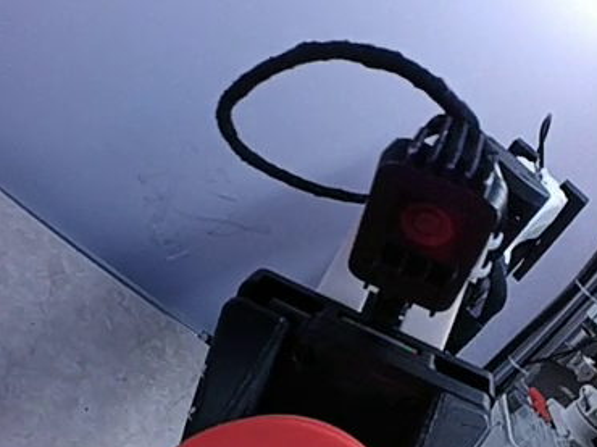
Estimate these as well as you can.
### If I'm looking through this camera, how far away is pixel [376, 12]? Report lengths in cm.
66 centimeters.

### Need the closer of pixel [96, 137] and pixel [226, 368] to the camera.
Pixel [226, 368].

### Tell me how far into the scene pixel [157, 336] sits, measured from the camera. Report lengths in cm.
68 centimeters.

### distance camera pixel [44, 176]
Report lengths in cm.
77 centimeters.

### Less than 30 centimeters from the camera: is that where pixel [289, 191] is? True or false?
False.

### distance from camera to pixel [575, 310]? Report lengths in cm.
73 centimeters.

